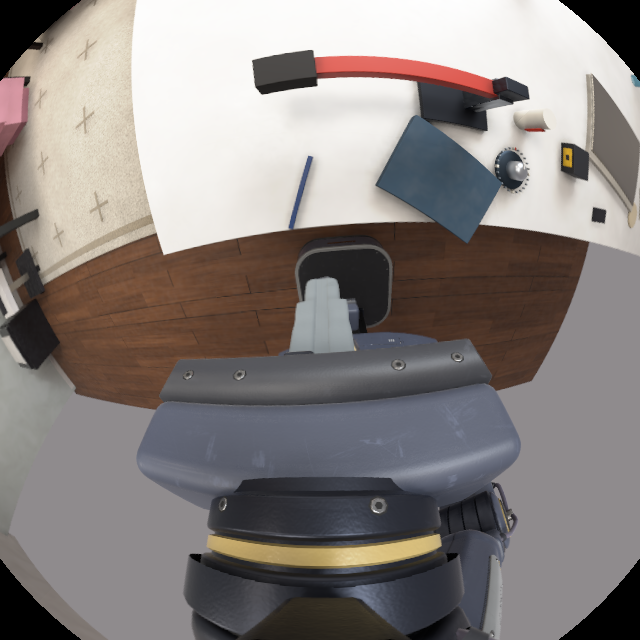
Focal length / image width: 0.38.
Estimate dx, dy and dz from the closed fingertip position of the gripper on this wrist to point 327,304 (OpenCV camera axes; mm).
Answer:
(2, 11, -35)

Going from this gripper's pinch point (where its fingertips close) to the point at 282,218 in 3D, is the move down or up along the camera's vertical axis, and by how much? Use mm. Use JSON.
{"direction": "up", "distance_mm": 222}

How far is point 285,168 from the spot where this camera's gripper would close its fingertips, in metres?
0.45

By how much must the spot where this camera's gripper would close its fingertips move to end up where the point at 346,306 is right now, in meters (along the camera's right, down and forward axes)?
(0.012, 0.012, -0.038)

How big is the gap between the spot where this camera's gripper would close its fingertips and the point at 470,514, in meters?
0.29

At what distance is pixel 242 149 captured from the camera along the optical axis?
0.43 m

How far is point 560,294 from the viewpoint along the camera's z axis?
141.4cm

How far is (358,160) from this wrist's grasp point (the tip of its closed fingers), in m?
0.45

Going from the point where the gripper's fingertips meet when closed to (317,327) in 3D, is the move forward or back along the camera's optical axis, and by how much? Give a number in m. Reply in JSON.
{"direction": "back", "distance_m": 0.050}

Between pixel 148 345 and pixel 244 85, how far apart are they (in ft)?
6.96

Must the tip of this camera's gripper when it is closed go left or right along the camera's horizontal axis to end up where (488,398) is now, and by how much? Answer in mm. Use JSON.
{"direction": "right", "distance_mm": 45}

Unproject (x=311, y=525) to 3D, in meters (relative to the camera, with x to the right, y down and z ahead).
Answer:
(-0.001, 0.034, 0.030)

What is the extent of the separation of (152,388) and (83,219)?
6.100 ft

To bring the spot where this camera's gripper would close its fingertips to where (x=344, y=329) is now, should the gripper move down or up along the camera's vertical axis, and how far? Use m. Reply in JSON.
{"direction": "down", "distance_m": 0.024}

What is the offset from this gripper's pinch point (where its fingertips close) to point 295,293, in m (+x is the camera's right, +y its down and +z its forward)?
(-0.154, -0.146, 1.322)

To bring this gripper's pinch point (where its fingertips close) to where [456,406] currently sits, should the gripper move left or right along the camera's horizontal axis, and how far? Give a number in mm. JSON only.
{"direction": "right", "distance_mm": 34}

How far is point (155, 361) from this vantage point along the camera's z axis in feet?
6.18

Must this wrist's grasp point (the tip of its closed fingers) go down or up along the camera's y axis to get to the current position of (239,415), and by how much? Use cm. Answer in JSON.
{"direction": "down", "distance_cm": 4.5}

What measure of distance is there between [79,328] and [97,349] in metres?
0.33

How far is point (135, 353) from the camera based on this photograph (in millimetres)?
1839
